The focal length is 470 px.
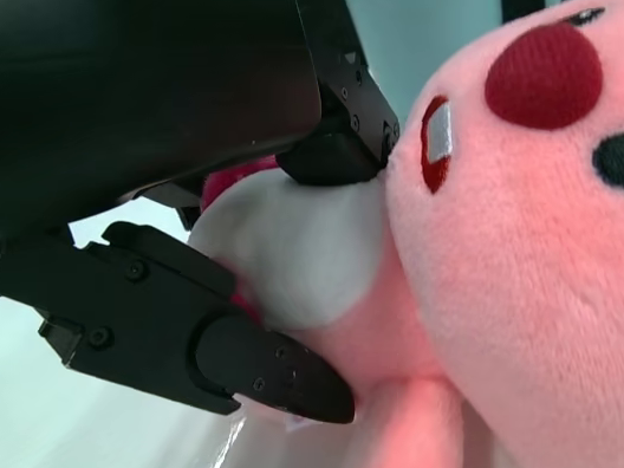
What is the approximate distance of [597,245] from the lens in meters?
0.067

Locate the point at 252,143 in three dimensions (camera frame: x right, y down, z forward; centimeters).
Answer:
(-1.0, -1.5, 8.0)

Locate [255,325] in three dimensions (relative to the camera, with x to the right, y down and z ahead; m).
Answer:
(-0.012, 0.020, 0.103)

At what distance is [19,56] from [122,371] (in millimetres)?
55

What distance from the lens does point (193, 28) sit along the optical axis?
6.9 centimetres

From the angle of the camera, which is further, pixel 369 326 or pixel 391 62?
pixel 391 62

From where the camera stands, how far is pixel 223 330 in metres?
0.097

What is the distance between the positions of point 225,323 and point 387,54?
0.198m

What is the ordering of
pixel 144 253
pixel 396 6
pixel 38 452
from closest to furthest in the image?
pixel 144 253 < pixel 38 452 < pixel 396 6

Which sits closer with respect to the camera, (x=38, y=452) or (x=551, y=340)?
(x=551, y=340)

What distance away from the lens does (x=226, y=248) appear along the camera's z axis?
118 mm

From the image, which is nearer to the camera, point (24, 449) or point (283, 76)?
point (283, 76)

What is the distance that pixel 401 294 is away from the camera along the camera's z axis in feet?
0.359

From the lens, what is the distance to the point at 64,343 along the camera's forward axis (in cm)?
8.1

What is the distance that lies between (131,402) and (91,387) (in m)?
0.029

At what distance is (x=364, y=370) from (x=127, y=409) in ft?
0.395

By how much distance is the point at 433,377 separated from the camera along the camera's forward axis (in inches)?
4.31

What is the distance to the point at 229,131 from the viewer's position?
0.076m

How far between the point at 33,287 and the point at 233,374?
0.135 ft

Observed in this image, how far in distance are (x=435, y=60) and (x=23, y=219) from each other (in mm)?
224

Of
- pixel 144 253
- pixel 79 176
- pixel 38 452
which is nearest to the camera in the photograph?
pixel 79 176

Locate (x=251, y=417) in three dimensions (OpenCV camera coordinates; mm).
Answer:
(-22, 66, 167)

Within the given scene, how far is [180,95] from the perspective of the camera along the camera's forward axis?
69 millimetres
